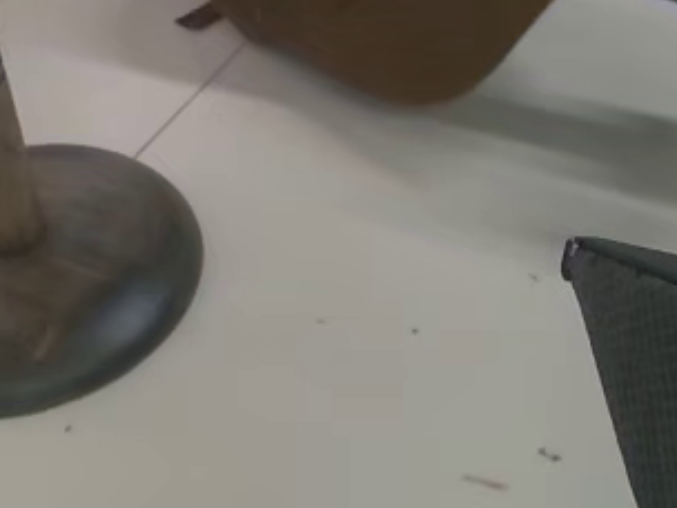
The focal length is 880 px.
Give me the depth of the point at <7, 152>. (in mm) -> 316 mm
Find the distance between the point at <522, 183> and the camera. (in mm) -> 404 mm
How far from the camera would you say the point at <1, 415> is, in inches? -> 12.1 in
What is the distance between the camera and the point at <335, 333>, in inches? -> 13.4 in
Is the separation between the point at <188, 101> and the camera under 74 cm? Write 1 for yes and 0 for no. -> 1
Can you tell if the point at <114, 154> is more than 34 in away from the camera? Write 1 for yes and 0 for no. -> 0
